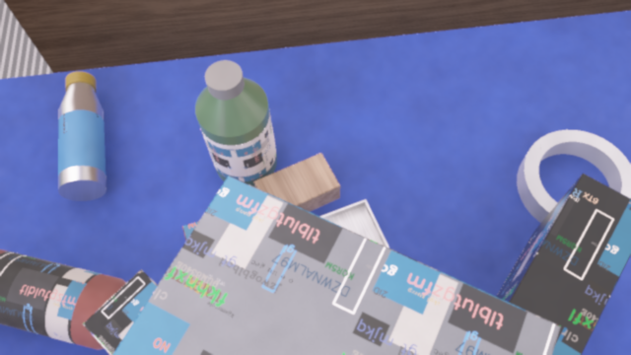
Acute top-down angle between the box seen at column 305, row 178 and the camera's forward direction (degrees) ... 67
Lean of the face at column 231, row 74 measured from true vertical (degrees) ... 90
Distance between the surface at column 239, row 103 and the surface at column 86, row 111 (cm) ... 19.0
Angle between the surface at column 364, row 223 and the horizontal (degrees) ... 0
